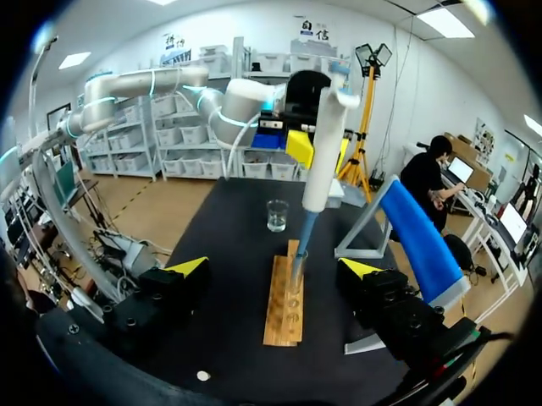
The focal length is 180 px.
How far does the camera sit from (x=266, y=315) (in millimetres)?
333

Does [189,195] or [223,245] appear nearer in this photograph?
[223,245]

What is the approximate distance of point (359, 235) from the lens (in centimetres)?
55.0

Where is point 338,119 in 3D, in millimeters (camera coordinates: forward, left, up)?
(127, -51, 63)

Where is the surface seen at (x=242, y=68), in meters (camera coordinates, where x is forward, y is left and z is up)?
(1.514, 0.340, 1.377)

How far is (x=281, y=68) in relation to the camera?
4.913 feet

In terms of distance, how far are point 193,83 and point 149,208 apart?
1808 mm

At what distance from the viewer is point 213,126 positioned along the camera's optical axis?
40.9cm

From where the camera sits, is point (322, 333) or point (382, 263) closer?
point (322, 333)

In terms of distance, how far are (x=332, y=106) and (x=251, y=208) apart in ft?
1.841

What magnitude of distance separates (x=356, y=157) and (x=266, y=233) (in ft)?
5.315

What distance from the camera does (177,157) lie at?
7.163 ft

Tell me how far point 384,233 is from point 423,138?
2840 mm

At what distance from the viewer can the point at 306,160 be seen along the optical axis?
0.530 ft

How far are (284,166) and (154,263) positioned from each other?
1.680 m

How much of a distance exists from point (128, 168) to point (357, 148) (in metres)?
3.419

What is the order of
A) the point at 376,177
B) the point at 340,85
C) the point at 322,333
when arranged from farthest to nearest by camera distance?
the point at 376,177
the point at 322,333
the point at 340,85

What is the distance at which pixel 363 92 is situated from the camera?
1.849m

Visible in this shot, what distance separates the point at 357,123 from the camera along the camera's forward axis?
211.7 centimetres

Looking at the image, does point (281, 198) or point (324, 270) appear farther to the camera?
point (281, 198)

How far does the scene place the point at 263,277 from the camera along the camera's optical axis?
421 millimetres

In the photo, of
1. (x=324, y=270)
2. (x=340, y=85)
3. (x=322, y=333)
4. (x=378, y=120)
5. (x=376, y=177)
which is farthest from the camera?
(x=376, y=177)

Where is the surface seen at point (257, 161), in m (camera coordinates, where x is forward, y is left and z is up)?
(2.191, 0.209, 0.445)
